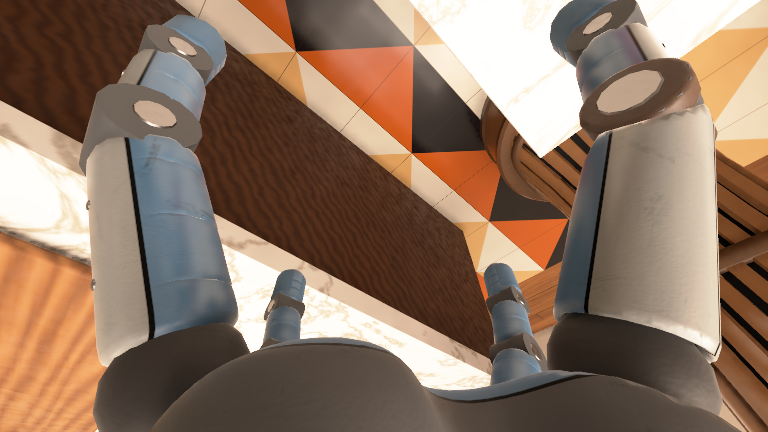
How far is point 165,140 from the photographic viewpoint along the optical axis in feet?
0.227

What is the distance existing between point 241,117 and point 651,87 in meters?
1.014

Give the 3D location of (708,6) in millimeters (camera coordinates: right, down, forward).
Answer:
(393, -254, 350)

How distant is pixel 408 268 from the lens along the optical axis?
1.060 m

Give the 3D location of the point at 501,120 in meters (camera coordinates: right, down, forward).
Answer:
(0.443, -0.360, 1.090)

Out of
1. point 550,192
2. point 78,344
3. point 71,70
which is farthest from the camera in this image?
point 550,192

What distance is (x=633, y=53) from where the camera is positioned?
77 mm

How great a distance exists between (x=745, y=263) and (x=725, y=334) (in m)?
0.163

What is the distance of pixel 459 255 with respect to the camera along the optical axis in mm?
1476

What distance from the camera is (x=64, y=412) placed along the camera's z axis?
3.403 ft

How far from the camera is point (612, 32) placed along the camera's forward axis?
8.6 centimetres

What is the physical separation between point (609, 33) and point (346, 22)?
1.207m

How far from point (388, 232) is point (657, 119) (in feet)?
3.464

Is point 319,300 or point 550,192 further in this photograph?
point 550,192

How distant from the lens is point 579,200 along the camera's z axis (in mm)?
66

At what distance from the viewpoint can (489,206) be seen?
1623mm

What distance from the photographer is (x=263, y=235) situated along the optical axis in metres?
0.692

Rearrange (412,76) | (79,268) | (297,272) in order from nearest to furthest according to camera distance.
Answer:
(297,272) < (79,268) < (412,76)

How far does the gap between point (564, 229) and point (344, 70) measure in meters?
1.520

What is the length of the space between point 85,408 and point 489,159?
188.4cm

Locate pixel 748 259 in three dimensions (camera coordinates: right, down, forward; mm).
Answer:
(757, 90, 600)

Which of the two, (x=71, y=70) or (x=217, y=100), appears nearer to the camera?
(x=71, y=70)
